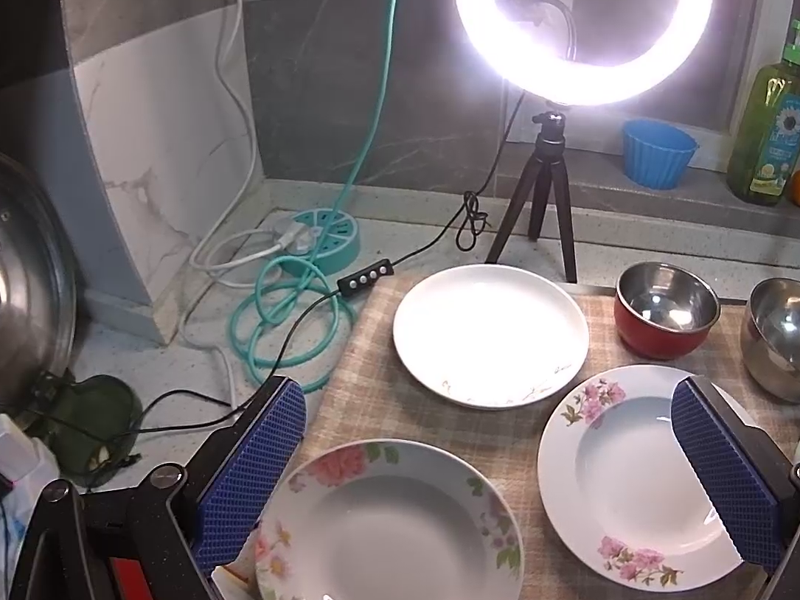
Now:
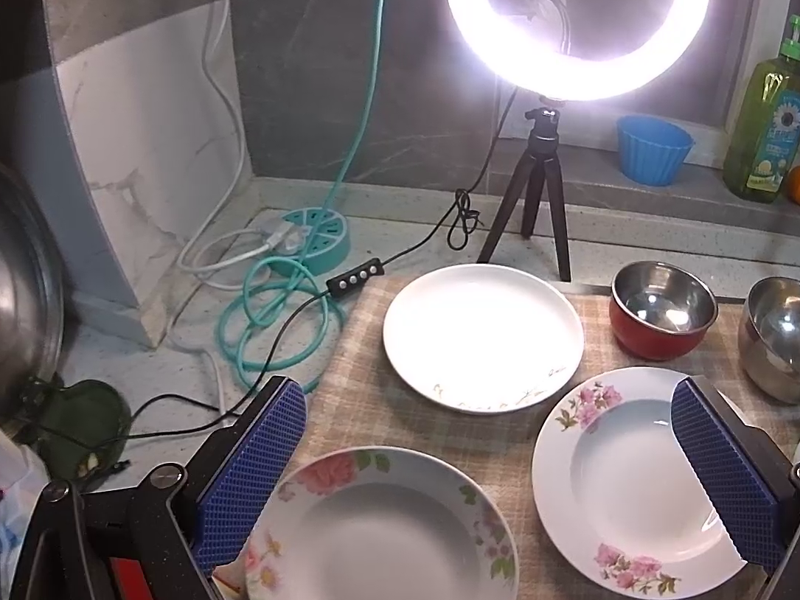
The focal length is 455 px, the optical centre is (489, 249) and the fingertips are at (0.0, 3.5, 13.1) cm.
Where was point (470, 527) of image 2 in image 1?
[476, 518]
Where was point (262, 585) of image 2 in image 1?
[271, 574]
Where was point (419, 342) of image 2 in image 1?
[428, 339]
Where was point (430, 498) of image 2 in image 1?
[438, 490]
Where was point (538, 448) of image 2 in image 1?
[544, 443]
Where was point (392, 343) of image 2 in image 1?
[401, 341]
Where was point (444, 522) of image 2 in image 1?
[451, 513]
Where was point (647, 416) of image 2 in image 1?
[650, 412]
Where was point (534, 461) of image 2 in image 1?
[539, 455]
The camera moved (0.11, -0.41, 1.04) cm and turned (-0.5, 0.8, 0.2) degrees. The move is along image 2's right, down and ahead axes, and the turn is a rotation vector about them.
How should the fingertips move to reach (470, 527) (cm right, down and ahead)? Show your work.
In image 1: (476, 518)
Lens distortion: too large to triangulate
Depth ~ 25.2 cm
Right of the camera ~ -1.2 cm
Down from the camera ~ 17.8 cm
From the fingertips = (right, down, depth) - fingertips = (-1.2, 17.8, 25.2) - (0.0, 3.5, 13.1) = (-1.2, 14.3, 12.1) cm
Would the fingertips close on that exact spot? no
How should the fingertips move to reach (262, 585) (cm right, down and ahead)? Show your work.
In image 1: (271, 574)
Lens distortion: too large to triangulate
Depth ~ 19.9 cm
Right of the camera ~ -14.2 cm
Down from the camera ~ 21.1 cm
From the fingertips = (right, down, depth) - fingertips = (-14.2, 21.1, 19.9) - (0.0, 3.5, 13.1) = (-14.2, 17.6, 6.8) cm
Would the fingertips close on that exact spot? no
